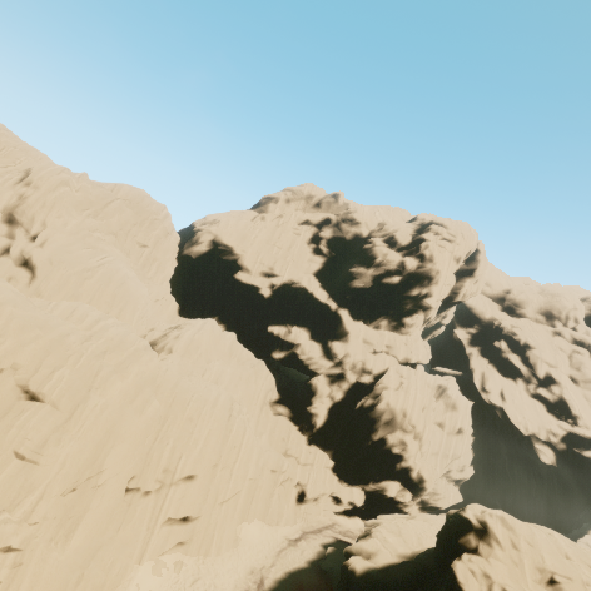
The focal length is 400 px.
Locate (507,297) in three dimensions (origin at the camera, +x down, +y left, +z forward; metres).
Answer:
(0.31, -38.33, 72.31)

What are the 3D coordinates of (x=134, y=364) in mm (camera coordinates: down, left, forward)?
(4465, 10356, 25876)

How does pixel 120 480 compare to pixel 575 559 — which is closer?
pixel 575 559

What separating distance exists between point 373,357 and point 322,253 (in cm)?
1815

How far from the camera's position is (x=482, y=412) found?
53.7 metres

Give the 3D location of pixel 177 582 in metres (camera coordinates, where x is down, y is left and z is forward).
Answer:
(17.23, 7.09, 24.27)

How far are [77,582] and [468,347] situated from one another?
194 ft

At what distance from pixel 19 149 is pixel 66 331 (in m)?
31.4

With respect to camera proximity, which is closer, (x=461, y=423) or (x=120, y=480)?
(x=120, y=480)

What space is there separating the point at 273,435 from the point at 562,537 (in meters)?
26.6

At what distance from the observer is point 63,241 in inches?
1346

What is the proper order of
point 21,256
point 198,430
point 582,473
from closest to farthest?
point 198,430 < point 21,256 < point 582,473

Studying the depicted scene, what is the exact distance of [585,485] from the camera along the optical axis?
4634cm

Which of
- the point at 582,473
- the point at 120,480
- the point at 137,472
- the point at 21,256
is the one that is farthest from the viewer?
the point at 582,473

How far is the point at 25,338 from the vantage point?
21568mm

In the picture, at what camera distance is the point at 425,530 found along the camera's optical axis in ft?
89.9

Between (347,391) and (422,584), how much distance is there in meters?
24.1

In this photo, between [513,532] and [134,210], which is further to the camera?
[134,210]

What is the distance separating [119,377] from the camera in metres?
24.3

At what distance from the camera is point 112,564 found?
21.5 metres

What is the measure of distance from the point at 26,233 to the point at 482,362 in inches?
2323

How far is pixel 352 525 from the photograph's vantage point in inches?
1645

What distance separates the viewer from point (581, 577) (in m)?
17.6
